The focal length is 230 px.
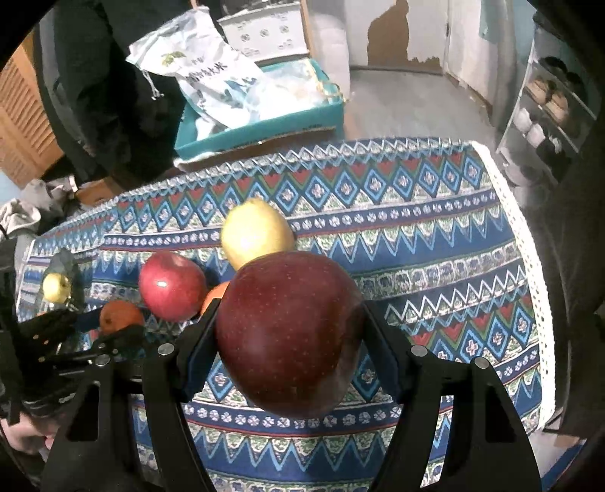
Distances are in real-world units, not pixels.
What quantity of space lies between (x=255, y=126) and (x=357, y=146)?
0.216 meters

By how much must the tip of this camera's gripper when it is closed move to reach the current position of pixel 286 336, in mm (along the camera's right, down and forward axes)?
(-3, -8, -61)

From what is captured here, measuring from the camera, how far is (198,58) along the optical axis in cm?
37.4

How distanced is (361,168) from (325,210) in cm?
7.2

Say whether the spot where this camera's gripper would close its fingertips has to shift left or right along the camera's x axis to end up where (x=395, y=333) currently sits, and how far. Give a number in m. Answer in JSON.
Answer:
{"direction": "right", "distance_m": 0.039}

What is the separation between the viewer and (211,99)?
41.9cm

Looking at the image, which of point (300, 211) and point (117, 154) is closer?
point (300, 211)

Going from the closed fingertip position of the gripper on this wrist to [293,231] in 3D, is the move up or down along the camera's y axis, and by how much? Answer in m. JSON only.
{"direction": "up", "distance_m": 0.052}

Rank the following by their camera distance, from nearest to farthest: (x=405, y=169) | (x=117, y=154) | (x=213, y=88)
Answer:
(x=405, y=169) < (x=213, y=88) < (x=117, y=154)

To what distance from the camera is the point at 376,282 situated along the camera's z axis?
222 mm

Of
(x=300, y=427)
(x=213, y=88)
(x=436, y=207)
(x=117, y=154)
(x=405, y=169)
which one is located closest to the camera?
(x=300, y=427)

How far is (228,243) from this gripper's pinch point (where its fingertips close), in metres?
0.103

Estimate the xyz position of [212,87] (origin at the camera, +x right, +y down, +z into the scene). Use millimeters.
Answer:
(-167, -328, 385)

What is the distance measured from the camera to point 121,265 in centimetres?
26.5

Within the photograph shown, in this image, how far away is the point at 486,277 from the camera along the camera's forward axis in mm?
184

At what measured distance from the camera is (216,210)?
0.287 metres

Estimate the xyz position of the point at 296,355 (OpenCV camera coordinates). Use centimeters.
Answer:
(0.1, 3.5, 6.8)

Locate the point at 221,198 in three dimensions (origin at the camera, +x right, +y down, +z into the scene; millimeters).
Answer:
(-92, -59, 288)

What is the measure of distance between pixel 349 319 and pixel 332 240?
0.175 metres

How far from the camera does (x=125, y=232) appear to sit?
28.7 centimetres

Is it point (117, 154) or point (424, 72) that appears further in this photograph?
point (424, 72)

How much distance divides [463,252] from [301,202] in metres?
0.198

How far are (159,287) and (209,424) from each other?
146 mm

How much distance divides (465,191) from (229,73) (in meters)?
0.537

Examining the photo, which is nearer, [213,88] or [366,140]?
[366,140]

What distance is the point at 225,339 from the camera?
79 mm

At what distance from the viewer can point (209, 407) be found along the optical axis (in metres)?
0.183
